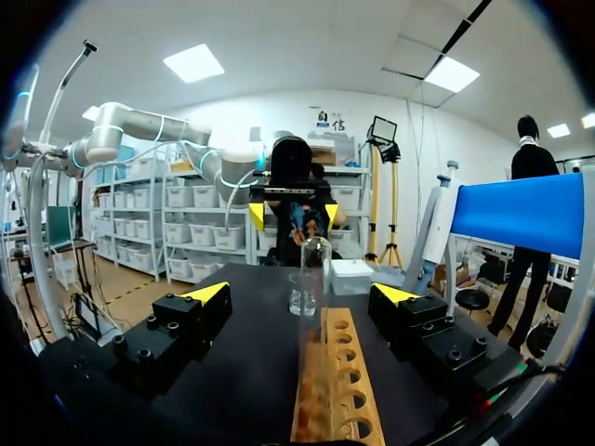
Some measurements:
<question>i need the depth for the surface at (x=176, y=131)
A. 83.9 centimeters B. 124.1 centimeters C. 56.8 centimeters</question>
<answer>C. 56.8 centimeters</answer>
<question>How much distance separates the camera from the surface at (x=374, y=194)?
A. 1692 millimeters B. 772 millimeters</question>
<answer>A. 1692 millimeters</answer>
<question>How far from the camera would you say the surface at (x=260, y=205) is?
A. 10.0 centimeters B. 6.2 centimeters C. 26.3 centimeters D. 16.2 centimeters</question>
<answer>C. 26.3 centimeters</answer>
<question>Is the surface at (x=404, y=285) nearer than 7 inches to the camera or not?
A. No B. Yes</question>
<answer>A. No</answer>
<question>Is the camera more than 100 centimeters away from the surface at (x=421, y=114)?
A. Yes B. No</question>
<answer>A. Yes</answer>
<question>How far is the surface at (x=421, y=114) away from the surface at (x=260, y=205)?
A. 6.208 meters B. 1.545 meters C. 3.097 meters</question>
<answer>C. 3.097 meters</answer>
